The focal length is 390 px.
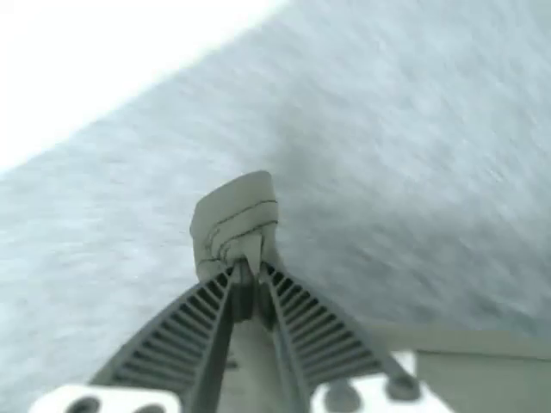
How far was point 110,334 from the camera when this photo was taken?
0.932 ft

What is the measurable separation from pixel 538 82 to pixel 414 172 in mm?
133

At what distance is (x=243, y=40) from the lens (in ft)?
1.190

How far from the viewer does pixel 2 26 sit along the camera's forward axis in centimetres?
39.8

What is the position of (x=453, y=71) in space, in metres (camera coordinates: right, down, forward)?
(0.152, -0.115, 0.331)

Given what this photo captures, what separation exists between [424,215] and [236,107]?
179 mm

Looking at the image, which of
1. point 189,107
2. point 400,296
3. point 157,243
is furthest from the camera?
point 189,107

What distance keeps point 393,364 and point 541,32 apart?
14.84 inches

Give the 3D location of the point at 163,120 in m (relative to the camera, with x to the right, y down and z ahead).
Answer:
(-0.098, -0.076, 0.342)

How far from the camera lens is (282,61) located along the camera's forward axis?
0.351 m

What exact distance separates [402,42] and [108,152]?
0.903ft

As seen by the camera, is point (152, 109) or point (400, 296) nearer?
point (400, 296)

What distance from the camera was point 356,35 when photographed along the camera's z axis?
352 mm

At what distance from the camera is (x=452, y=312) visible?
269 millimetres

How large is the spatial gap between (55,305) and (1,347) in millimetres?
48

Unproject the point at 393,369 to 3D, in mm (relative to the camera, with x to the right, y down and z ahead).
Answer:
(24, 33, 80)

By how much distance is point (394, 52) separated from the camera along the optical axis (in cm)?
34.3

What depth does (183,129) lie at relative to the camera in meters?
0.337

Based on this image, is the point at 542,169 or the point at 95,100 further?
the point at 95,100

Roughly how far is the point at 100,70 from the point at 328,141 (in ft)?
0.727

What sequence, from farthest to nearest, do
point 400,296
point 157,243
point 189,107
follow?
point 189,107 → point 157,243 → point 400,296

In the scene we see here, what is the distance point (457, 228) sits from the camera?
28.7 centimetres

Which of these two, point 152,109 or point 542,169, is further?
point 152,109
